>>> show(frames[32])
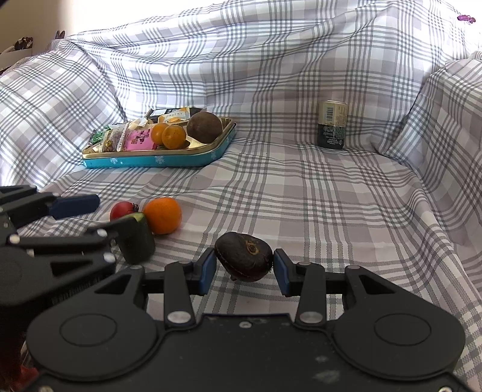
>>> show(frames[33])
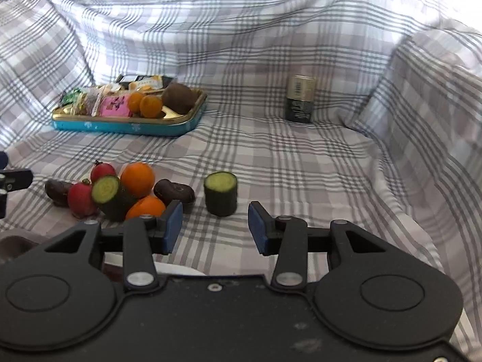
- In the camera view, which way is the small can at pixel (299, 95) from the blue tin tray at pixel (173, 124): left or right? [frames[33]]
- right
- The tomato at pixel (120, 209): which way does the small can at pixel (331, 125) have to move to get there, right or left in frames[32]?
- left
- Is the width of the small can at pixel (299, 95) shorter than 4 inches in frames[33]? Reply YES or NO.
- YES
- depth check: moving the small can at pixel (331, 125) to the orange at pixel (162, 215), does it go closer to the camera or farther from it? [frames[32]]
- closer
